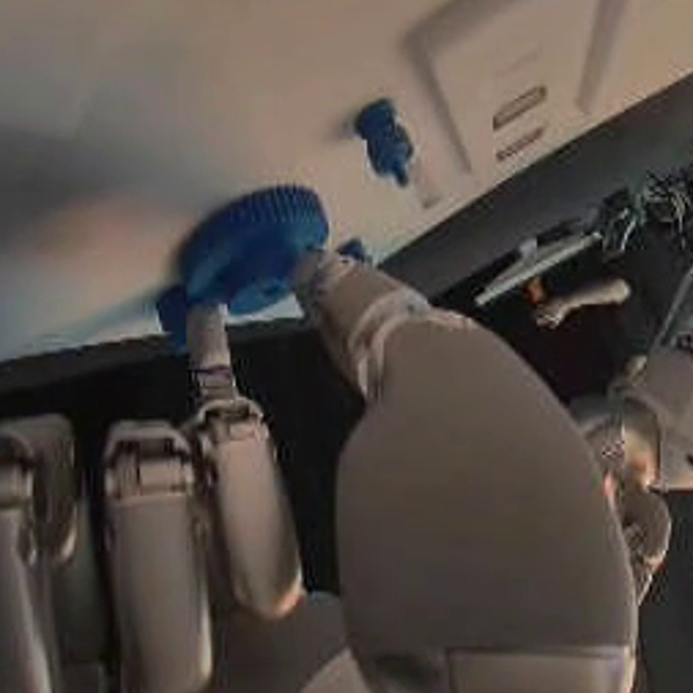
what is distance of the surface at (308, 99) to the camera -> Estimated at 9.3 centimeters.
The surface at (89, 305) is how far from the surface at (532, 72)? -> Close to 17.5 centimeters.
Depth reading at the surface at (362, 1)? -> That's 7.0 centimeters.
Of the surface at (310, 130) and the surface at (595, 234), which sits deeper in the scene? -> The surface at (595, 234) is more distant.
